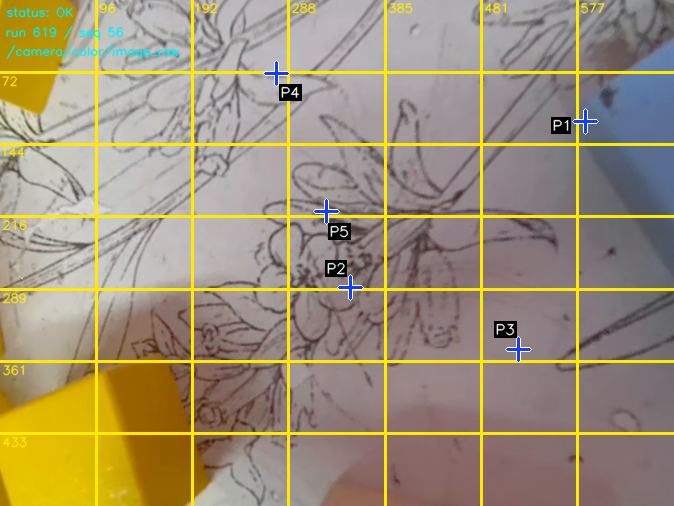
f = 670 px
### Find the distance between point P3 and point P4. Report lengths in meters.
About 0.070 m apart.

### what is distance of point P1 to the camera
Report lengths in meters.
It's roughly 0.128 m from the lens.

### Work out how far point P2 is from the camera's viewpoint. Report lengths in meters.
Around 0.140 m.

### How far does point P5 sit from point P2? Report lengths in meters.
Just about 0.015 m.

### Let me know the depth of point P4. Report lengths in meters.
Estimated at 0.144 m.

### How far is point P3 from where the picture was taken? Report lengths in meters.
0.135 m, roughly.

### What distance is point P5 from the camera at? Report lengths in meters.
Looks like 0.141 m.

